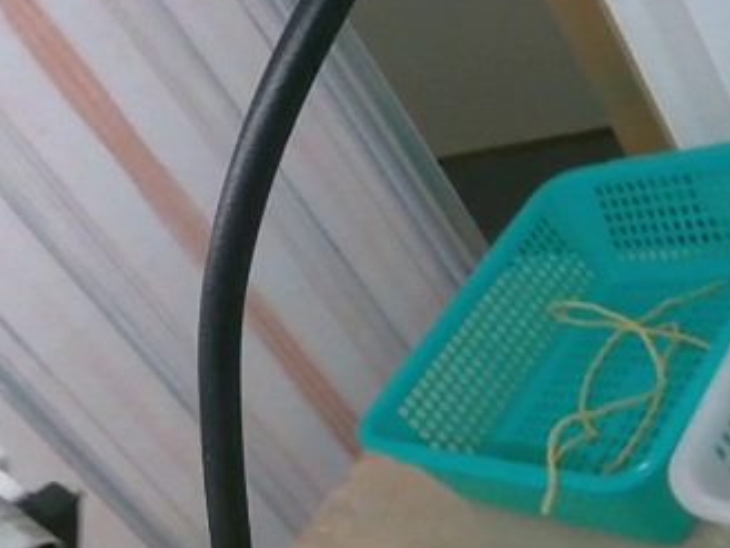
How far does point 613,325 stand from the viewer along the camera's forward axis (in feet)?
2.536

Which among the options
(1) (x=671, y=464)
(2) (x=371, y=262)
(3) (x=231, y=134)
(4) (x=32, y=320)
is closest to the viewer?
(1) (x=671, y=464)

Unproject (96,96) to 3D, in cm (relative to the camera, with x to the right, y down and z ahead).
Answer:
(-24.4, -16.1, 77.5)

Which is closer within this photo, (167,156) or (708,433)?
(708,433)

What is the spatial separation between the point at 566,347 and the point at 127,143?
441mm

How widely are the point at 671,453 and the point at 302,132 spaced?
52.3 cm

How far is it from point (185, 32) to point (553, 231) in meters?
0.397

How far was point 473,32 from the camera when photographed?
2.973m

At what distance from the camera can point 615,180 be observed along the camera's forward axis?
0.821m

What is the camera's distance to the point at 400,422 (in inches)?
28.53

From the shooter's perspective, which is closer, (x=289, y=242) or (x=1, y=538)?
(x=1, y=538)

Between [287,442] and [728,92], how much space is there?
1.705ft

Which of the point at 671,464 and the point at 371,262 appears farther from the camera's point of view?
the point at 371,262

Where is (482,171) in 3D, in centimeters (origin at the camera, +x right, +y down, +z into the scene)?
(41.8, -37.0, 331.1)

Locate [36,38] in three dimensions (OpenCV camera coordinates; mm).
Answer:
(-287, -206, 742)

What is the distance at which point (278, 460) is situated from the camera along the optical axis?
88.8 cm

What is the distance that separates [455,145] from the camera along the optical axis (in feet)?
11.286

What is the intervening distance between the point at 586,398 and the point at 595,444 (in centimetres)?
5.8

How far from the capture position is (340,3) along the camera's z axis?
71 millimetres

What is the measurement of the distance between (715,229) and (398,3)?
95.89 inches

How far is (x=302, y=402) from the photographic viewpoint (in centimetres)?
91.1

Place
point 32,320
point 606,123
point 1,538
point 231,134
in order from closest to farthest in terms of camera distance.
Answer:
1. point 1,538
2. point 32,320
3. point 231,134
4. point 606,123

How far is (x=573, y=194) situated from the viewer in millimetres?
846
